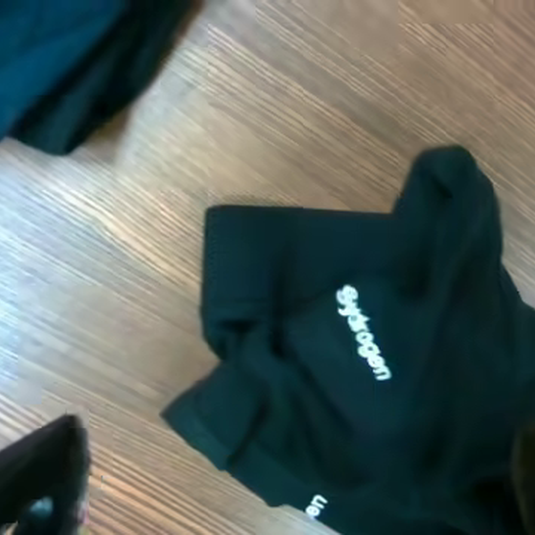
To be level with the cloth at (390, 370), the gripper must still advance 144 millimetres.
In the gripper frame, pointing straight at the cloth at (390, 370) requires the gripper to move down.
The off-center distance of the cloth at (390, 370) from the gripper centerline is 48 millimetres right.
